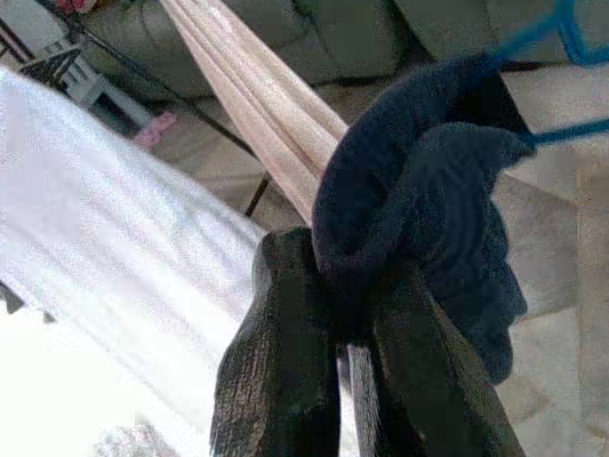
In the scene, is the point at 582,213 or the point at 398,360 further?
the point at 582,213

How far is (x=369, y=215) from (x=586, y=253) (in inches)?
33.06

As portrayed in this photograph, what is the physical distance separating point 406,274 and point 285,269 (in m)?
0.02

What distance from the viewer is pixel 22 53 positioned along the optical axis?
1.23 m

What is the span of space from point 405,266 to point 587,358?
76.2 cm

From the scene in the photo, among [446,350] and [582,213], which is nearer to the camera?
[446,350]

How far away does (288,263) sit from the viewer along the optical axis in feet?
0.25

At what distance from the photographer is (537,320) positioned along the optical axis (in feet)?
2.47

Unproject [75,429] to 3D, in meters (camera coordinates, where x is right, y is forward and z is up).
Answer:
(-0.559, 1.112, -0.491)

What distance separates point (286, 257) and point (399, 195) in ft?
0.09

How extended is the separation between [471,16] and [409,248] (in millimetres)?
987

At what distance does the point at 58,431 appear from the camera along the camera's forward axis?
113.7 centimetres

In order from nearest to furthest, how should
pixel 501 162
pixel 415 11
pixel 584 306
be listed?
pixel 501 162, pixel 584 306, pixel 415 11

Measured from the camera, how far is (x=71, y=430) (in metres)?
1.12

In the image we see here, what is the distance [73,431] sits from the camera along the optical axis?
43.86 inches

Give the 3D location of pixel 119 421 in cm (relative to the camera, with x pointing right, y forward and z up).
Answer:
(-42.9, 105.5, -44.7)

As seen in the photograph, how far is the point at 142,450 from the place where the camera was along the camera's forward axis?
97.5 centimetres

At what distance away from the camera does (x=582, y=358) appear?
69.1 centimetres

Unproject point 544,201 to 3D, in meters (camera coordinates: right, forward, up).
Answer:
(0.453, 0.858, 0.050)

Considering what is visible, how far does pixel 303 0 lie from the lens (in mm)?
1071

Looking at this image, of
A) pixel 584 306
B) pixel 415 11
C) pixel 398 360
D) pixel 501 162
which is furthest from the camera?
pixel 415 11

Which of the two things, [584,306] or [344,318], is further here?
[584,306]

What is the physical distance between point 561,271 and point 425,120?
0.80m
